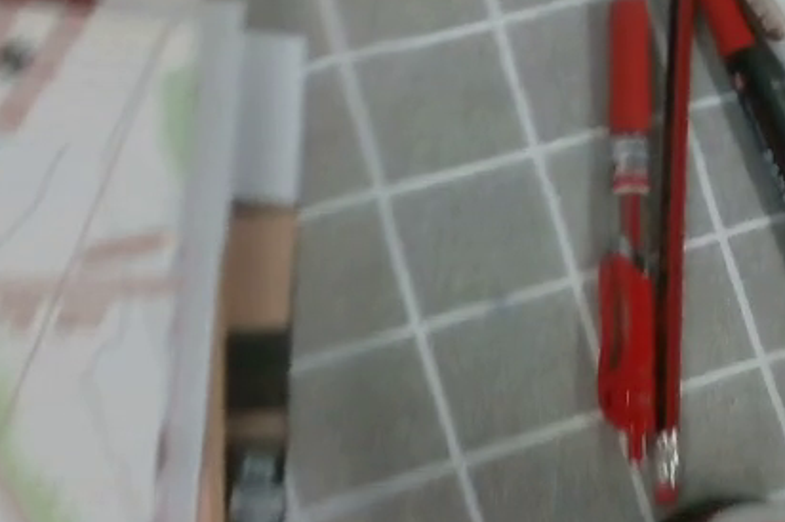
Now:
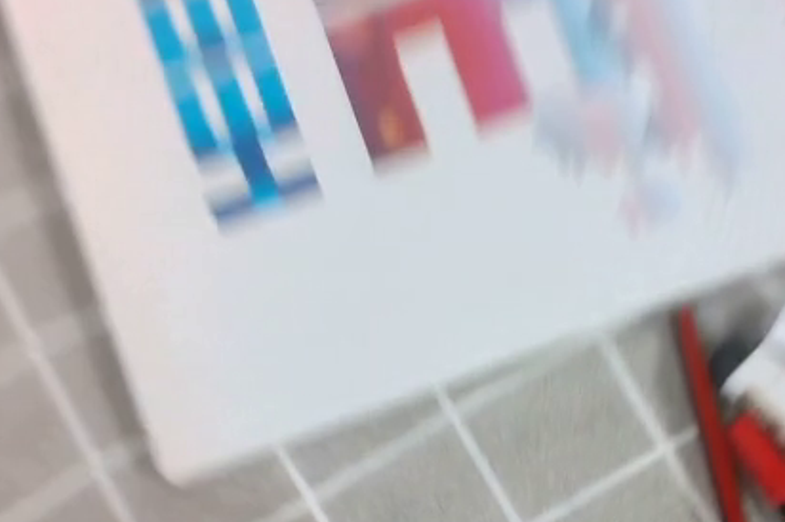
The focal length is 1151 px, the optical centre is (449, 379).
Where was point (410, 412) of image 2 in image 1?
out of view
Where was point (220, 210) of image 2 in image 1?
out of view
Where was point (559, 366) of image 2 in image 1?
out of view
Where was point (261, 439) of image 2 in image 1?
out of view
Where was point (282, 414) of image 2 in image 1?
out of view
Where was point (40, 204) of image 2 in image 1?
out of view
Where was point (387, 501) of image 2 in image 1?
out of view
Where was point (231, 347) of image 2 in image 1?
out of view
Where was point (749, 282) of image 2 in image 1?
out of view
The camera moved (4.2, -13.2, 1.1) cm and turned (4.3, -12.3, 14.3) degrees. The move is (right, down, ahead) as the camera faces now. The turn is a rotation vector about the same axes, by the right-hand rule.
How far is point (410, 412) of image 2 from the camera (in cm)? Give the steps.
Match in image 1: out of view, so can't triangulate
Estimated depth ≈ 33.1 cm
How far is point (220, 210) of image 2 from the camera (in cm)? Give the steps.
Match in image 1: out of view, so can't triangulate
Estimated depth ≈ 33.0 cm
